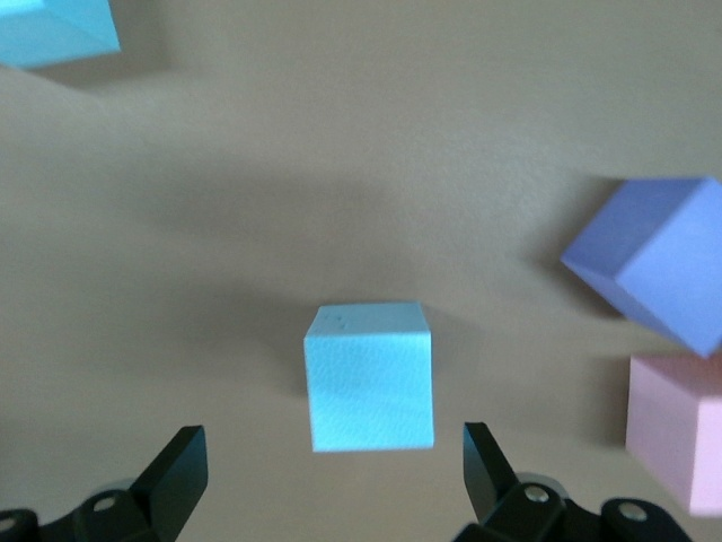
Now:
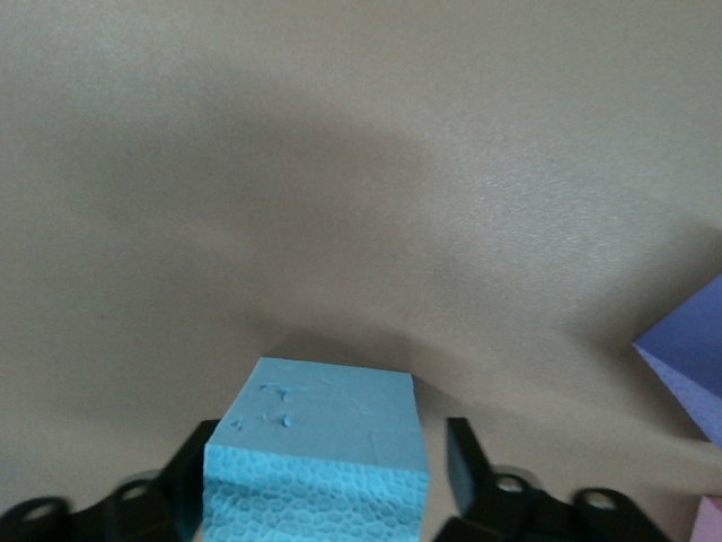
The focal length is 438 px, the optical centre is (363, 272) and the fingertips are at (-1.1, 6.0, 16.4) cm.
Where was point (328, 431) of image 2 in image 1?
[372, 327]
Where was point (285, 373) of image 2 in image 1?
[338, 310]
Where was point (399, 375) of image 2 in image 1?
[412, 303]
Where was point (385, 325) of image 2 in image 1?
[396, 275]
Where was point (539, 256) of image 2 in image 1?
[487, 212]
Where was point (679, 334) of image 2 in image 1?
[587, 246]
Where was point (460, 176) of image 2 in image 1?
[428, 170]
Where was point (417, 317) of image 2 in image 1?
[417, 265]
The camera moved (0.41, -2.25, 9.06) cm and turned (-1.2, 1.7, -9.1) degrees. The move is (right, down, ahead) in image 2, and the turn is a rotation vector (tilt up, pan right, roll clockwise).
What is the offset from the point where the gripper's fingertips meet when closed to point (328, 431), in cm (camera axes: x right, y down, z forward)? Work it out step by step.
In image 1: (372, 327)
Lens distortion: small
Corrected for the turn = (372, 327) rotated by (1.2, -1.7, 9.1) degrees = (351, 317)
Shift in y = 317 - 431 = -114 px
Pixels from centre = 317 - 272 = 45 px
Depth = (focal length * move down - pixels from centre * move ahead) / shift = (438 * (-2.25) - 45 * 9.06) / (-114) = (-985.5 - 407.7) / (-114) = -1393.2 / (-114) = 12.2 cm
Right of the camera = (x - centre x) * depth / focal length = (328 - 363) * 12.2 / 438 = -1.0 cm
Down from the camera = (y - centre y) * depth / focal length = (431 - 272) * 12.2 / 438 = 4.4 cm
Offset = (right, down, depth) - fingertips = (-1.0, 4.4, 12.2) - (-1.1, 6.0, 16.4) = (0.1, -1.6, -4.2) cm
Is that point where the fingertips would close? no
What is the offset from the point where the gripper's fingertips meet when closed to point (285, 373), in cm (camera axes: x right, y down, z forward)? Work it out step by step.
In image 1: (338, 310)
Lens distortion: small
Corrected for the turn = (338, 310) rotated by (1.2, -1.7, 9.1) degrees = (320, 295)
Shift in y = 295 - 373 = -78 px
Pixels from centre = 295 - 272 = 23 px
Depth = (focal length * move down - pixels from centre * move ahead) / shift = (438 * (-2.25) - 23 * 9.06) / (-78) = (-985.5 - 208.38) / (-78) = -1193.88 / (-78) = 15.3 cm
Right of the camera = (x - centre x) * depth / focal length = (285 - 363) * 15.3 / 438 = -2.7 cm
Down from the camera = (y - centre y) * depth / focal length = (373 - 272) * 15.3 / 438 = 3.5 cm
Offset = (right, down, depth) - fingertips = (-2.7, 3.5, 15.3) - (-1.1, 6.0, 16.4) = (-1.6, -2.5, -1.1) cm
Is that point where the fingertips would close? no
